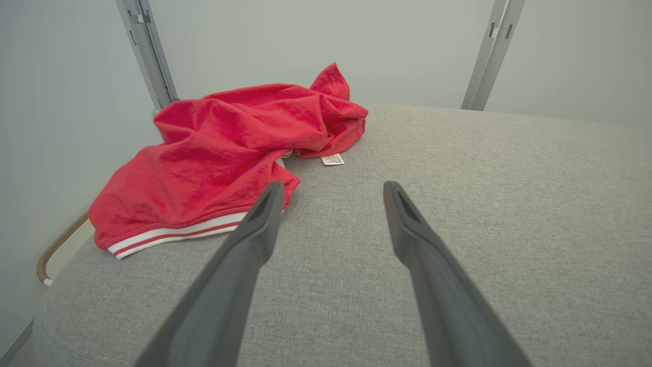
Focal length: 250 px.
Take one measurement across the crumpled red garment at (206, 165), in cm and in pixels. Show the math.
True size ≈ 31.1 cm
Edge pixels: (100, 192), (365, 125)
Size in the image = √((365 - 100)² + (192 - 125)²) = 273 px
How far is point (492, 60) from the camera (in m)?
0.702
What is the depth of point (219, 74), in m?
0.812
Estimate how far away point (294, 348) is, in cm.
17.7
